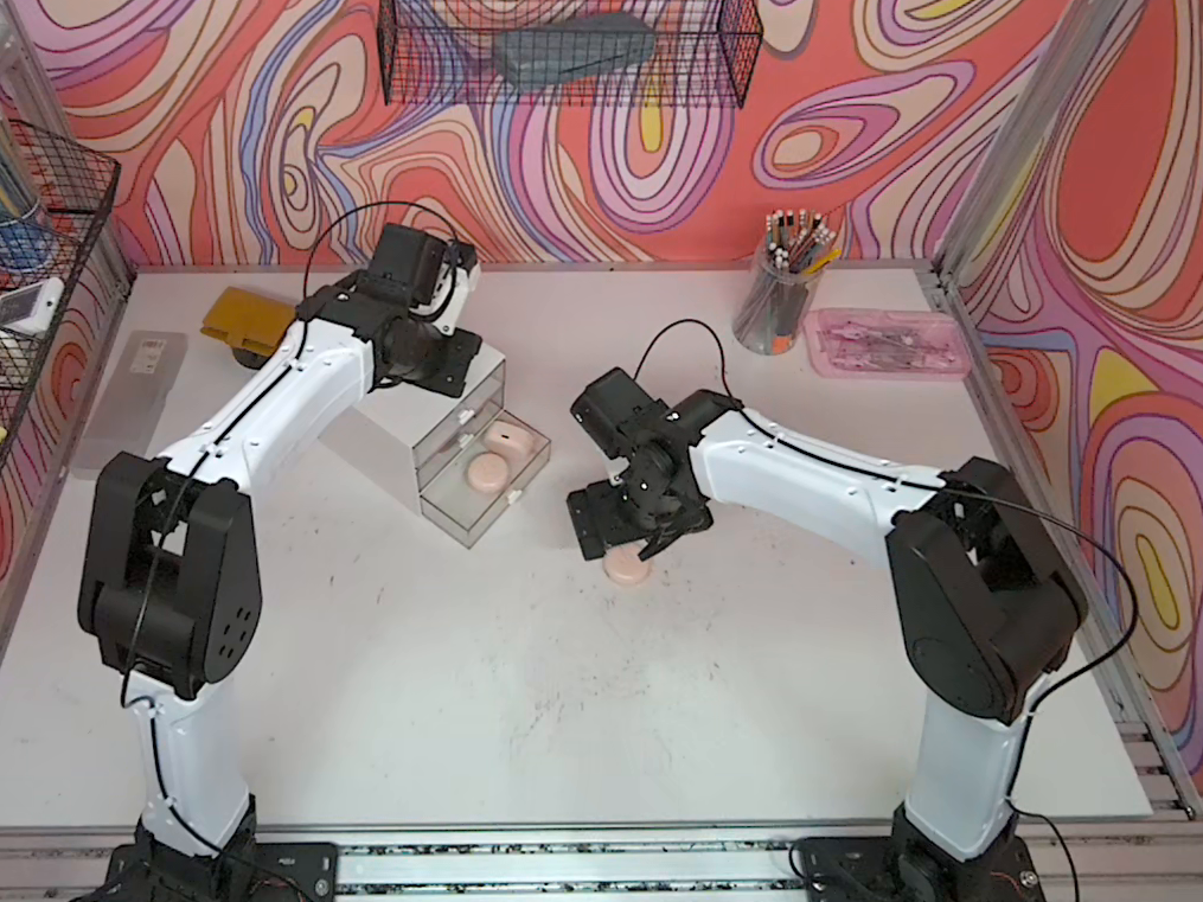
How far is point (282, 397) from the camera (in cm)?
58.0
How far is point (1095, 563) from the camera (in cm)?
98.0
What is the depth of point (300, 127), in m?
1.10
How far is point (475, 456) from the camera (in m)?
1.01
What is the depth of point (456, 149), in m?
1.12
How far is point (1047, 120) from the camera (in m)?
1.05
